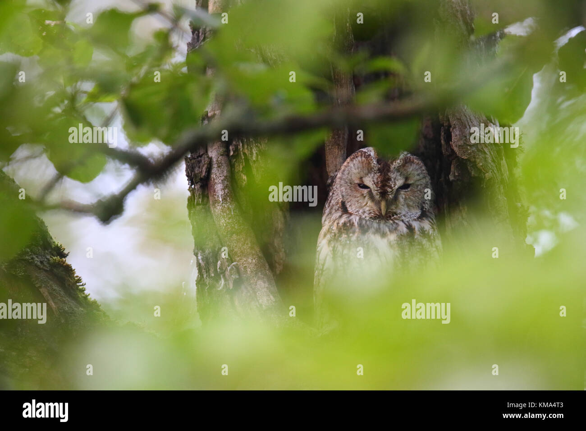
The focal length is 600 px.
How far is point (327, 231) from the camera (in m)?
0.866
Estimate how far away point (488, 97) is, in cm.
40.0
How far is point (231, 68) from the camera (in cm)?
41.1
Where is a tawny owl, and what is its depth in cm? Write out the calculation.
Pixel: (374, 223)
Edge pixels: (318, 323), (414, 156)
Size in the image = sqrt((414 - 318)^2 + (323 - 156)^2) = 193 px
Actual size ≈ 27.0 cm
Distance = focal length * actual size / size in the image = 600 * 27.0 / 193 = 83.9 cm
